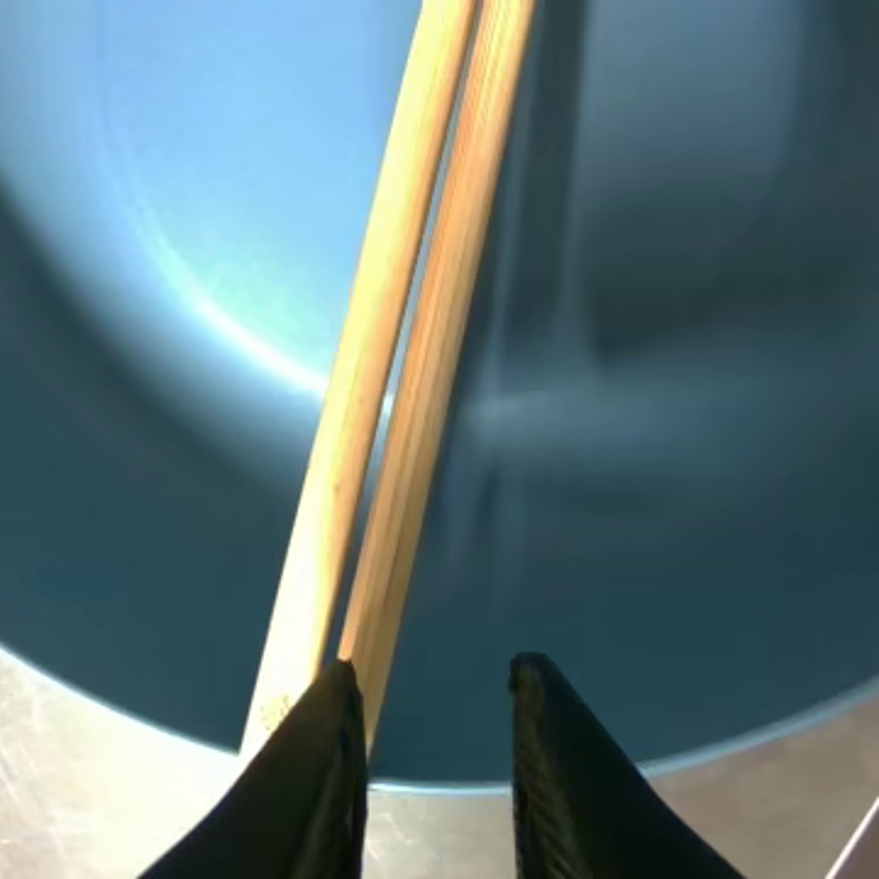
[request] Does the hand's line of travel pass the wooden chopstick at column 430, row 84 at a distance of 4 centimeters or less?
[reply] no
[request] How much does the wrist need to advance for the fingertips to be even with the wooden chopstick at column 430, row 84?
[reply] 0.035 meters forward.
